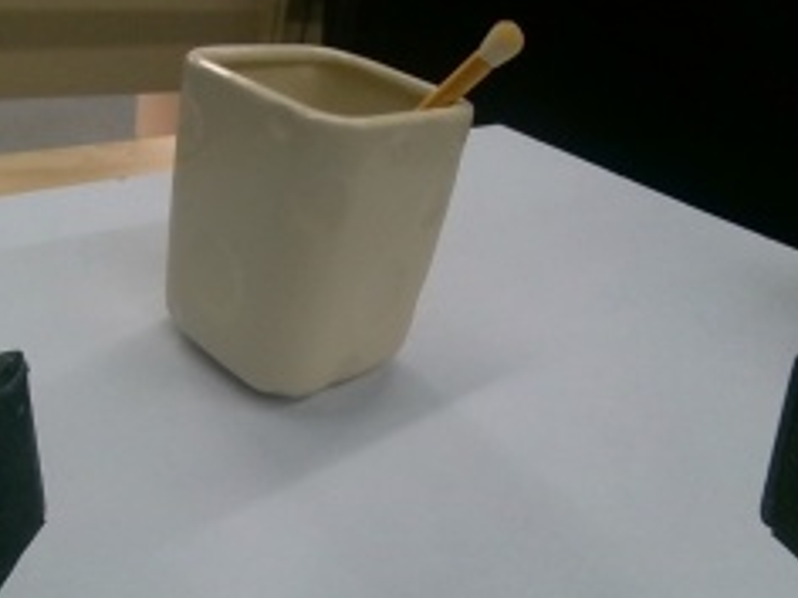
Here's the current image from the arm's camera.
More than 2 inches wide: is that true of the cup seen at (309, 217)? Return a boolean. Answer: True
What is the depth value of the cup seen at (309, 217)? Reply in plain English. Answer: The camera is separated from the cup seen at (309, 217) by 0.23 meters.
